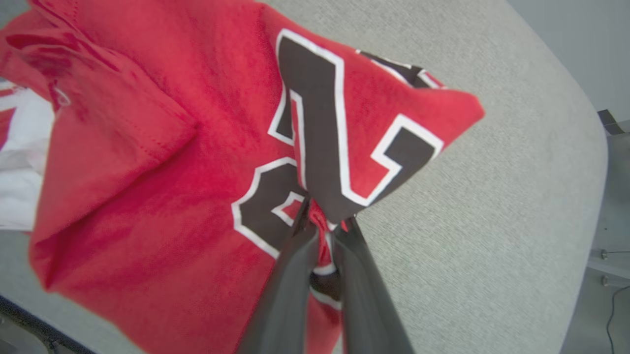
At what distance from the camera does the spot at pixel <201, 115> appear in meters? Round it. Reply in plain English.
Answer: Looking through the camera, the spot at pixel <201, 115> is about 0.11 meters away.
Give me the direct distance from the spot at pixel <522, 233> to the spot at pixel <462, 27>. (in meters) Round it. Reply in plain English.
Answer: The spot at pixel <522, 233> and the spot at pixel <462, 27> are 0.20 meters apart.
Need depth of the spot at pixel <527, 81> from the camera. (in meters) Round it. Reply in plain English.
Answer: In this image, the depth of the spot at pixel <527, 81> is roughly 0.25 meters.
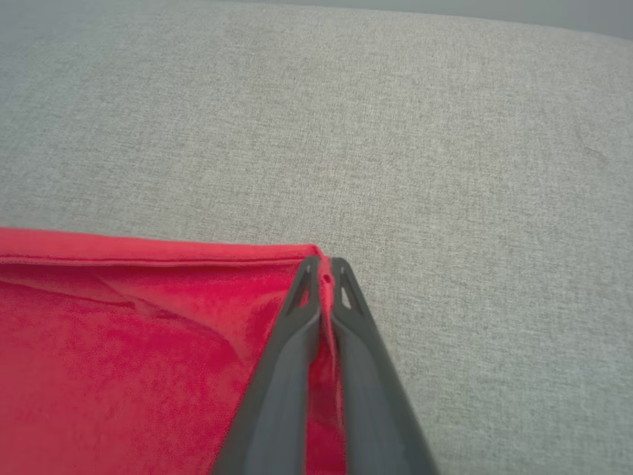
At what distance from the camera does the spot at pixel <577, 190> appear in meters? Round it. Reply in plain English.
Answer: Looking through the camera, the spot at pixel <577, 190> is about 0.18 meters away.
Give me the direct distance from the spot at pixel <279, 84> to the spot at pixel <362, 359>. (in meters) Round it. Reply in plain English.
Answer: The spot at pixel <279, 84> and the spot at pixel <362, 359> are 0.20 meters apart.
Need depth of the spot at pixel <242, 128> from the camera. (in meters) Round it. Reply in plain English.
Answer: In this image, the depth of the spot at pixel <242, 128> is roughly 0.20 meters.
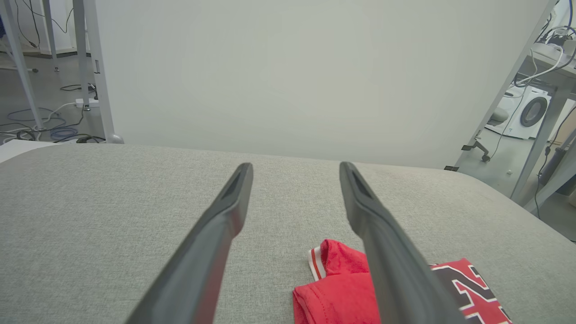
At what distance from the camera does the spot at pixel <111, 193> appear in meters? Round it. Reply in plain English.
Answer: Looking through the camera, the spot at pixel <111, 193> is about 0.29 meters away.
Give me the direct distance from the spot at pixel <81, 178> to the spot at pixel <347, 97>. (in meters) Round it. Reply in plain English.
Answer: The spot at pixel <81, 178> and the spot at pixel <347, 97> are 0.63 meters apart.
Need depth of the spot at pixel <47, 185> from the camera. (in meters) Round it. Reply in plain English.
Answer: In this image, the depth of the spot at pixel <47, 185> is roughly 0.28 meters.
